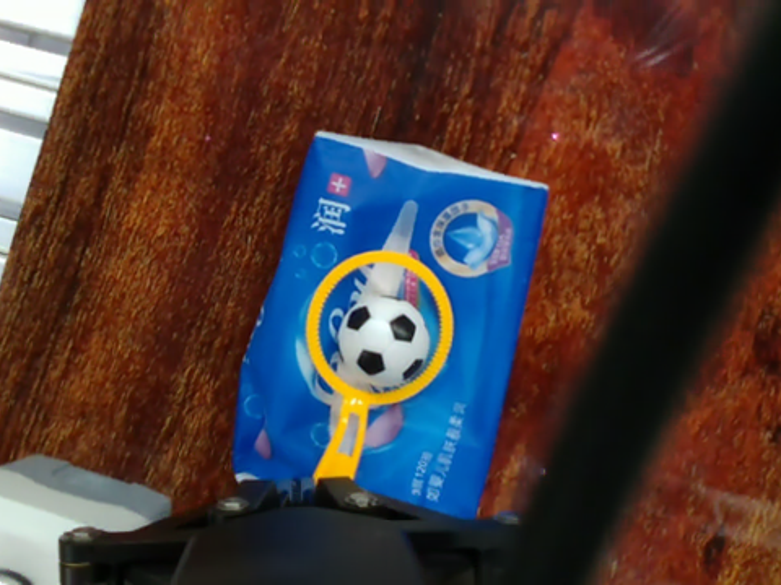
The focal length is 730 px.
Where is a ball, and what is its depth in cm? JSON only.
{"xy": [384, 335], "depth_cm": 27.2}
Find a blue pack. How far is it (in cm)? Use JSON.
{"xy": [381, 187], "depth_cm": 28.8}
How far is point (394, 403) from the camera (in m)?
0.290
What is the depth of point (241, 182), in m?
0.335
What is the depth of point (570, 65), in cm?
33.0
